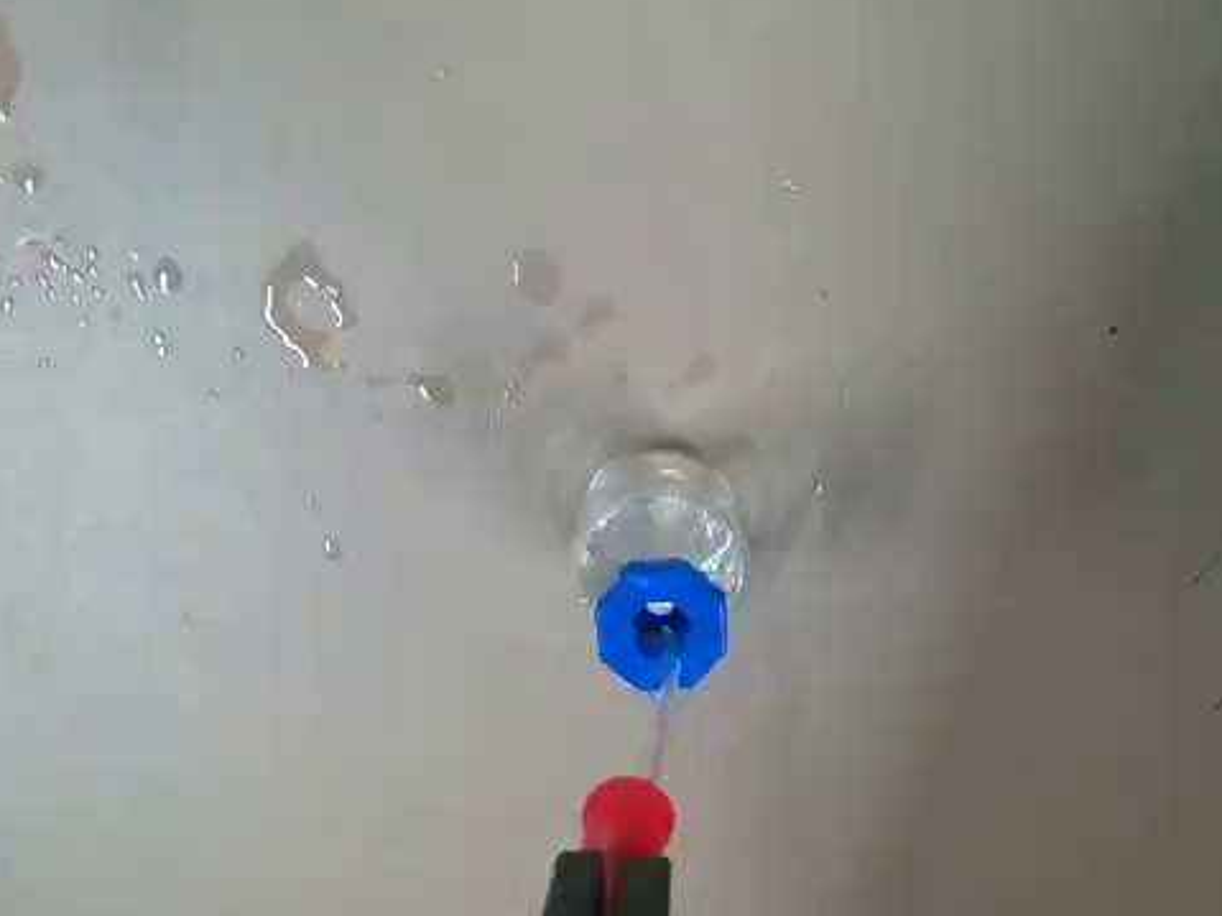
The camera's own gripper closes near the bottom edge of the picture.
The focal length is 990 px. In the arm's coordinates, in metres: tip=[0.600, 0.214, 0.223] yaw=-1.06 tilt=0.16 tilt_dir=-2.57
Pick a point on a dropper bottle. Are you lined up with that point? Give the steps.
Dropper bottle: pixel (656, 565)
Going straight down, the gripper lands at: (636, 648)
Error right in the picture ≈ 0.006 m
Error up in the picture ≈ 0.021 m
Picture right, in the arm's axes = (cos(yaw), sin(yaw)) = (cos(-1.06), sin(-1.06)) = (0.489, -0.872)
Picture up, in the arm's axes = (-sin(yaw), cos(yaw)) = (0.872, 0.489)
Move = error right × picture right + error up × picture up = 0.006 × (0.489, -0.872) + 0.021 × (0.872, 0.489) = (0.021, 0.005) m
Target = tip + move = (0.600, 0.214) + (0.021, 0.005) = (0.621, 0.219) m
Distance to move = √(0.021² + 0.005²) = 0.022 m
Lined up (within 0.02 m)? 0.022 ≥ 0.02, so no
